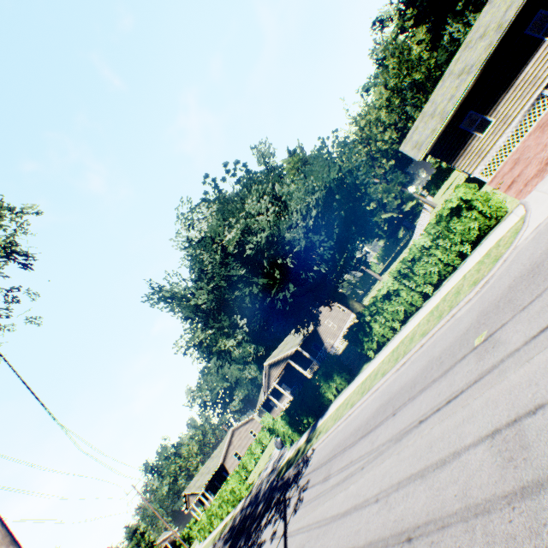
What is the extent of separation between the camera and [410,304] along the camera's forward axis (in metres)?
13.9

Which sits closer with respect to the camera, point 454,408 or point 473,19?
point 454,408

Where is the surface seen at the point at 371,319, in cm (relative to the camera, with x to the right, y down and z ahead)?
(567, 267, 1598)

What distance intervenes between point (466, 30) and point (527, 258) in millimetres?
52038

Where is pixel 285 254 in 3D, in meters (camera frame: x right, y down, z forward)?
(0.56, -0.93, 13.28)

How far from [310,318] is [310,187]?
9.28m

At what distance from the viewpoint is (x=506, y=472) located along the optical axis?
13.2ft

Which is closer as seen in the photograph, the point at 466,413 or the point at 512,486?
the point at 512,486

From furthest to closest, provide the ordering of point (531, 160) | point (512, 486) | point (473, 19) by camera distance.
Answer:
point (473, 19), point (531, 160), point (512, 486)

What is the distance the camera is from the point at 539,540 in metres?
3.13

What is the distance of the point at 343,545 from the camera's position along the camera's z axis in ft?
21.7

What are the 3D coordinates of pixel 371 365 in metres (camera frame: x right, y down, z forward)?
(5.31, 4.99, 14.98)

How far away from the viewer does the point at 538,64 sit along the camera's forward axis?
15.4 m

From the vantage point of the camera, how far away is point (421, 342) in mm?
10242

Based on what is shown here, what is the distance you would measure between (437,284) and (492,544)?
38.2 ft

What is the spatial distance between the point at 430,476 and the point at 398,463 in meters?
1.44

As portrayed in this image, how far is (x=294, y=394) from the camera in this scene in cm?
4141

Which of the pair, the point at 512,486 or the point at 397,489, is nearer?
the point at 512,486

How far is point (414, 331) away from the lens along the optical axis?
11.7 metres

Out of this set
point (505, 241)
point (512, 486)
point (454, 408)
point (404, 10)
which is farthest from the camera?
point (404, 10)

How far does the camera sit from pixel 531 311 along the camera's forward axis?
228 inches

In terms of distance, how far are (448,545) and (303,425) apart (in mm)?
18077

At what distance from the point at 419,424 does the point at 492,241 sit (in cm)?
742
